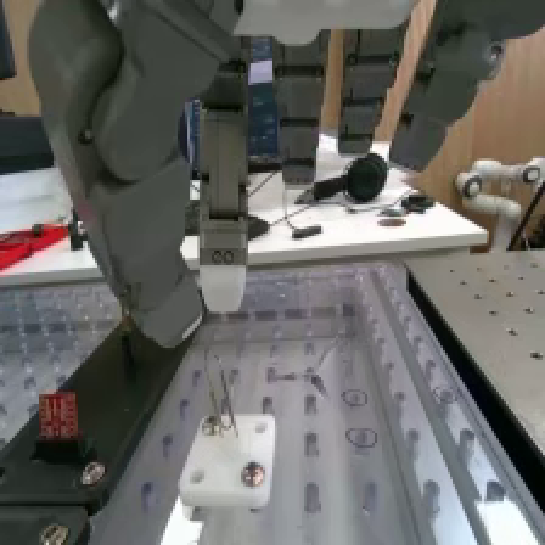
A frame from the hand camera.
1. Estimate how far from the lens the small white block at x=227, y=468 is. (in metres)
0.149
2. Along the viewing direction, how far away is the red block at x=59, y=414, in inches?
6.5
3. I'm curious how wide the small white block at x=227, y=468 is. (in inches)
1.6
